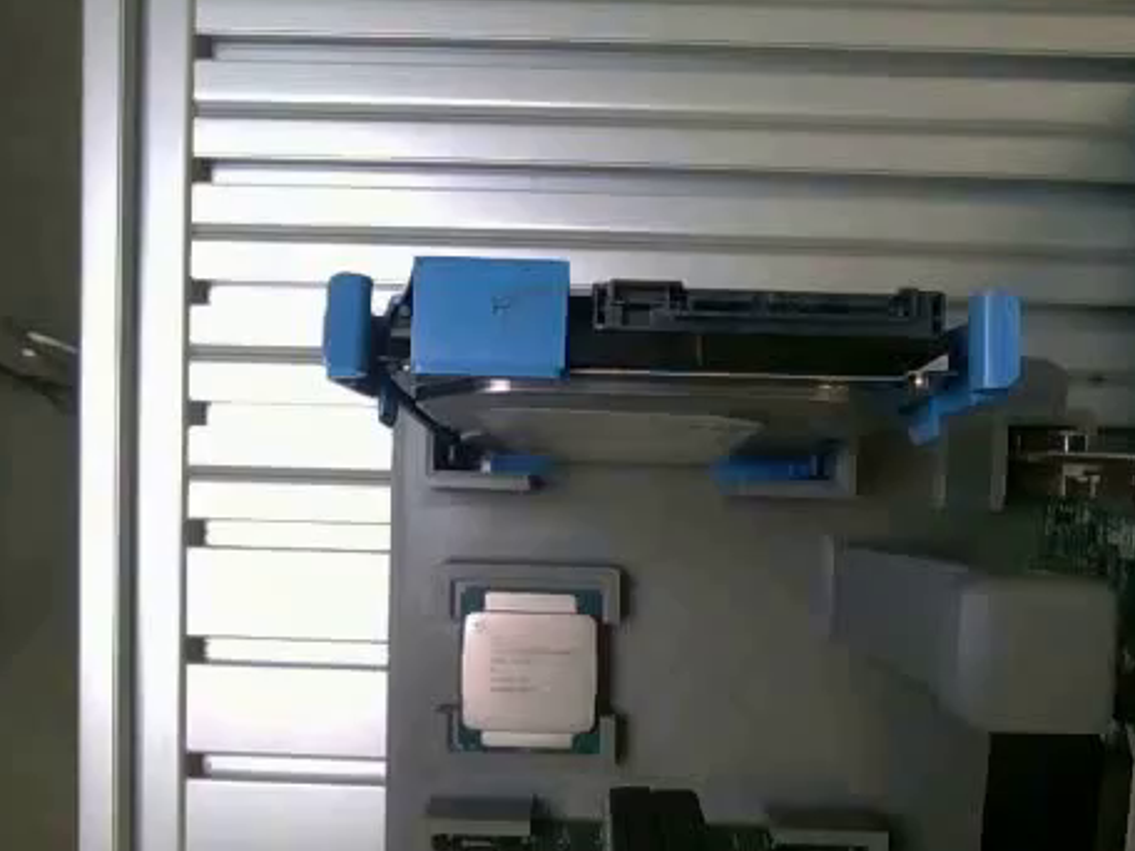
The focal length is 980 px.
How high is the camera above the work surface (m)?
Approximately 0.323 metres.
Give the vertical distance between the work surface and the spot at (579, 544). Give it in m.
Approximately 0.000 metres.
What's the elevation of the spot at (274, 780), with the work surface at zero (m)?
Approximately 0.000 metres.
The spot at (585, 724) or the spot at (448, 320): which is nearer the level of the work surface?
The spot at (585, 724).
